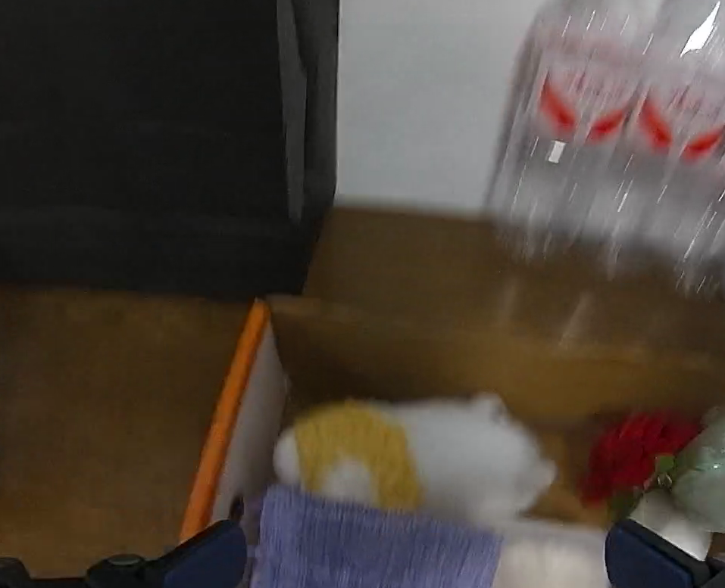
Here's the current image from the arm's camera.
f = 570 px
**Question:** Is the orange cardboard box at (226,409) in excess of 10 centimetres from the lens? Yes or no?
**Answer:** yes

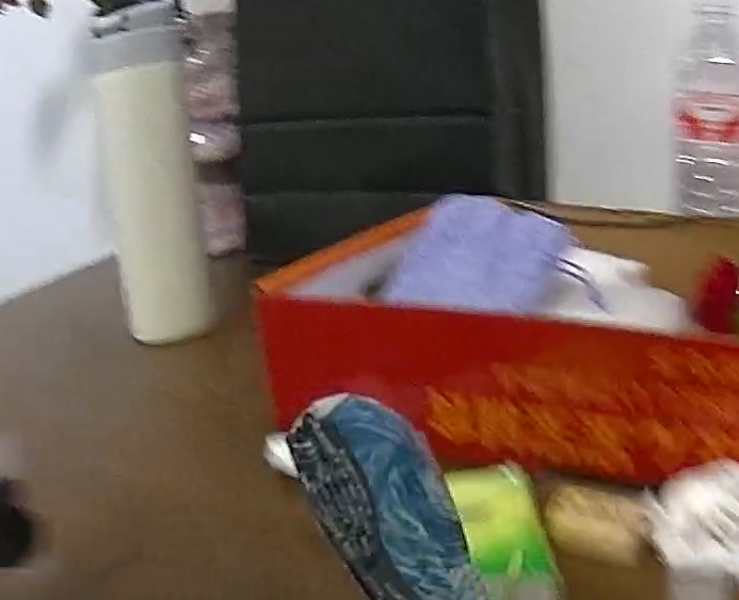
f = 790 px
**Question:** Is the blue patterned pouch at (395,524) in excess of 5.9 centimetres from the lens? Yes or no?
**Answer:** yes

